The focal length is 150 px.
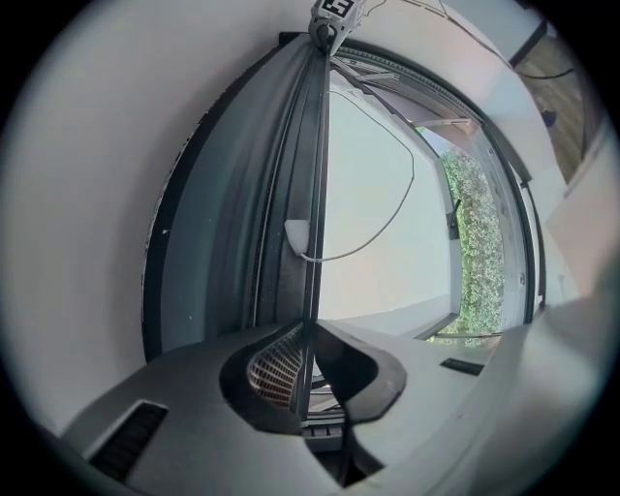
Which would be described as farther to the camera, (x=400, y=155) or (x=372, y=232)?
(x=400, y=155)

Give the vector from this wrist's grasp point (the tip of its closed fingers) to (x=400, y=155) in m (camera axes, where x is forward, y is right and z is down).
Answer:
(0.295, 0.299, -0.367)

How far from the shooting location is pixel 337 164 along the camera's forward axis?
0.261 metres

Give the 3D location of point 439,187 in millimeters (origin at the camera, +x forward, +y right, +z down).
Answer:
(551, 631, -294)

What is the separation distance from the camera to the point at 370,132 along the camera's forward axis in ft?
1.117

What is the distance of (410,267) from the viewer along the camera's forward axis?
0.324 m

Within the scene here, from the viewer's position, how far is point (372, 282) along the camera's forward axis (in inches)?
10.17

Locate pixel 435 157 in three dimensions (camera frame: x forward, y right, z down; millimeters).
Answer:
(560, 660, -476)

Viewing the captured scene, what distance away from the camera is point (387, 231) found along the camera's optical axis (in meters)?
0.293

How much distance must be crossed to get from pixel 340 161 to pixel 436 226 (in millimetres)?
476

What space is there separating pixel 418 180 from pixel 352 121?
32.1 centimetres

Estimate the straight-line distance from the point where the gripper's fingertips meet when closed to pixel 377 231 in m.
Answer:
0.228

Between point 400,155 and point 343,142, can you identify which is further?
point 400,155

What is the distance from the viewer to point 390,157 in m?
0.363

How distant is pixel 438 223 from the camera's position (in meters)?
0.474

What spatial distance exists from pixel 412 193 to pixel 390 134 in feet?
0.789

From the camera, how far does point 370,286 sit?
25.6 cm

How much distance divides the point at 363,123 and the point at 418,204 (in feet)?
0.994

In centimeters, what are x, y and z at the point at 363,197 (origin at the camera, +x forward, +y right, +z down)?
(27.7, 10.7, -10.1)

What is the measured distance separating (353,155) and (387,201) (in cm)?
13.2

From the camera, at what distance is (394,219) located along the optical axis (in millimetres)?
316

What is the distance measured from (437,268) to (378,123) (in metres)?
0.548
